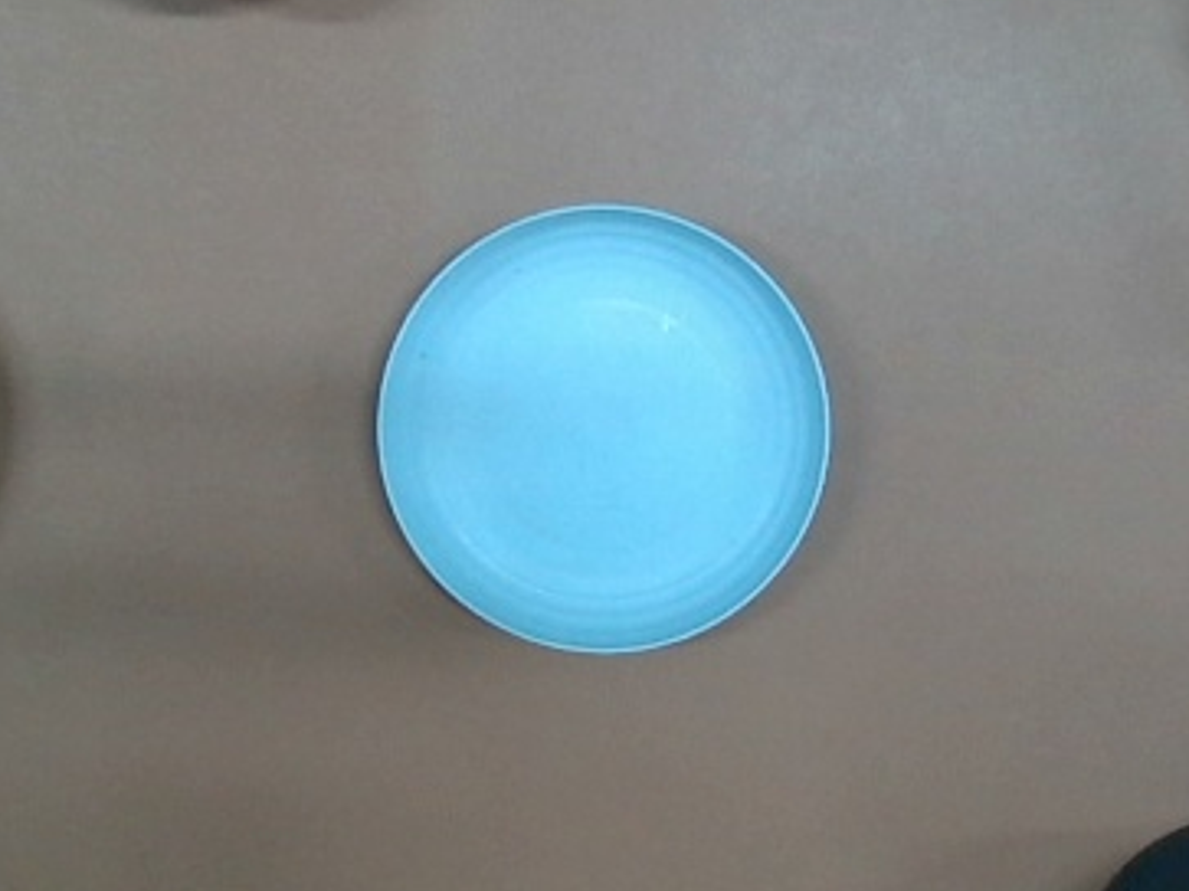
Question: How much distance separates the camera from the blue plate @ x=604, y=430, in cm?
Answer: 56.9 centimetres.

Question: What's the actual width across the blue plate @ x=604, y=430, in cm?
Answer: 20.1 centimetres.

